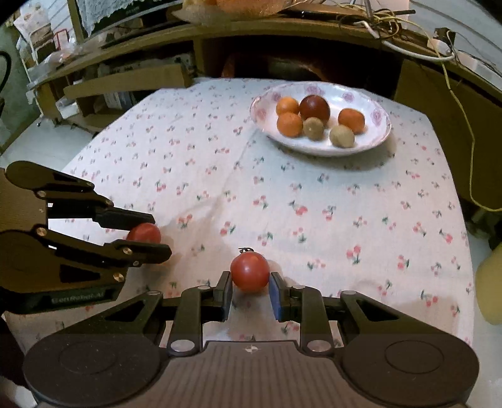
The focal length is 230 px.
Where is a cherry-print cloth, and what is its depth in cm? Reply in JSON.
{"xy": [373, 222], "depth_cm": 19.2}
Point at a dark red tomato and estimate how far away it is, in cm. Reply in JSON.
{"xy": [250, 269], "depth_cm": 13.5}
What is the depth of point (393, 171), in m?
0.228
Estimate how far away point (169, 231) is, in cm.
21.1
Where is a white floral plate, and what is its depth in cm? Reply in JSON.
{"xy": [340, 97], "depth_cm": 29.8}
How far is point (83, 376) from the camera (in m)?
0.034
